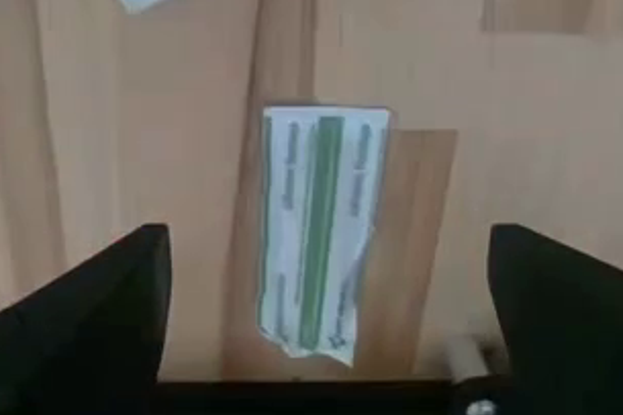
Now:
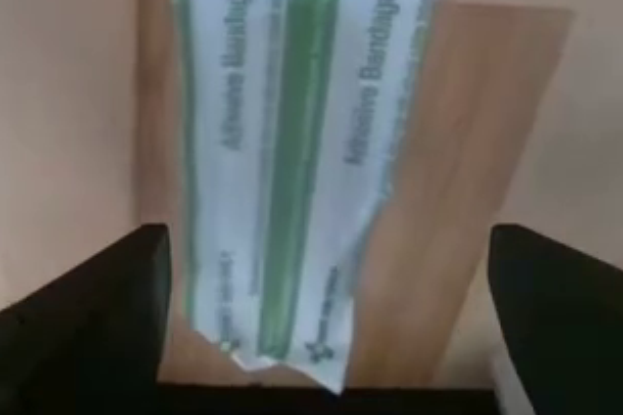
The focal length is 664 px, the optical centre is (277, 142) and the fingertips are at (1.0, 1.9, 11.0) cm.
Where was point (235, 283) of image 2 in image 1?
[286, 295]
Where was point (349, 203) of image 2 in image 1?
[352, 240]
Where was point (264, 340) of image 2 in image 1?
[303, 336]
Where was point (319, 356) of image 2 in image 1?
[337, 345]
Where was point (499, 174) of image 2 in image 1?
[433, 221]
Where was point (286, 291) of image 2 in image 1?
[316, 300]
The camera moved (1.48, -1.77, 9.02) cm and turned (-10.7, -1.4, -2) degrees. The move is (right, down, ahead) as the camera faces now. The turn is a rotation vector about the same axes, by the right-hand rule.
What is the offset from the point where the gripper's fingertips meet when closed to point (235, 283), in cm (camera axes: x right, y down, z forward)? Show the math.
Same point in image 1: (286, 295)
Lens distortion: small
Without the rotation = (286, 295) rotated by (10.7, 1.4, 2) degrees = (299, 169)
Shift in y = 169 - 283 = -114 px
Pixels from centre = 169 - 142 = 27 px
Depth = (focal length * move down - pixels from centre * move ahead) / shift = (664 * (-1.77) - 27 * 9.02) / (-114) = (-1175.28 - 243.54) / (-114) = -1418.82 / (-114) = 12.4 cm
Right of the camera = (x - centre x) * depth / focal length = (235 - 277) * 12.4 / 664 = -0.8 cm
Down from the camera = (y - centre y) * depth / focal length = (283 - 142) * 12.4 / 664 = 2.6 cm
Offset = (right, down, depth) - fingertips = (-0.8, 2.6, 12.4) - (1.0, 1.9, 11.0) = (-1.8, 0.7, 1.4) cm
Between the fingers? maybe
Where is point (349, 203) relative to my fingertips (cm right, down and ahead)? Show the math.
Same point in image 1: (352, 240)
Lens distortion: small
Without the rotation = (352, 240) rotated by (10.7, 1.4, 2) degrees = (366, 118)
Shift in y = 118 - 203 = -85 px
Pixels from centre = 118 - 142 = -24 px
Depth = (focal length * move down - pixels from centre * move ahead) / shift = (664 * (-1.77) - (-24) * 9.02) / (-85) = (-1175.28 - (-216.48)) / (-85) = -958.8 / (-85) = 11.3 cm
Right of the camera = (x - centre x) * depth / focal length = (349 - 277) * 11.3 / 664 = 1.2 cm
Down from the camera = (y - centre y) * depth / focal length = (203 - 142) * 11.3 / 664 = 1.0 cm
Offset = (right, down, depth) - fingertips = (1.2, 1.0, 11.3) - (1.0, 1.9, 11.0) = (0.2, -0.9, 0.3) cm
Between the fingers? maybe
